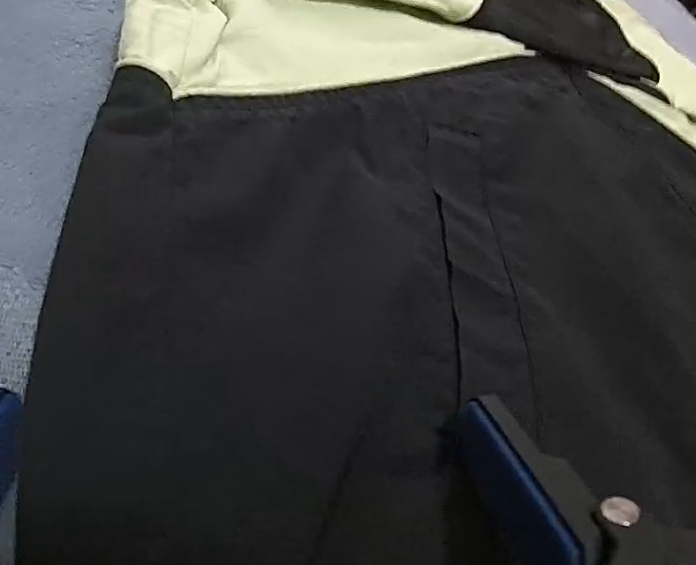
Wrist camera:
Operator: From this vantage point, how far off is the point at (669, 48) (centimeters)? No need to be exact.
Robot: Approximately 54 cm
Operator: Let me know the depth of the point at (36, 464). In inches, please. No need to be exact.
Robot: Approximately 4 in
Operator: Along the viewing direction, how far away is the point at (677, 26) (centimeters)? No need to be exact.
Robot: Approximately 72 cm
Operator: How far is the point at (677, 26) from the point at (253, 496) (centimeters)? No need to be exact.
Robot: Approximately 97 cm
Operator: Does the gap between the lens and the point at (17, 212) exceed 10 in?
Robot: Nope
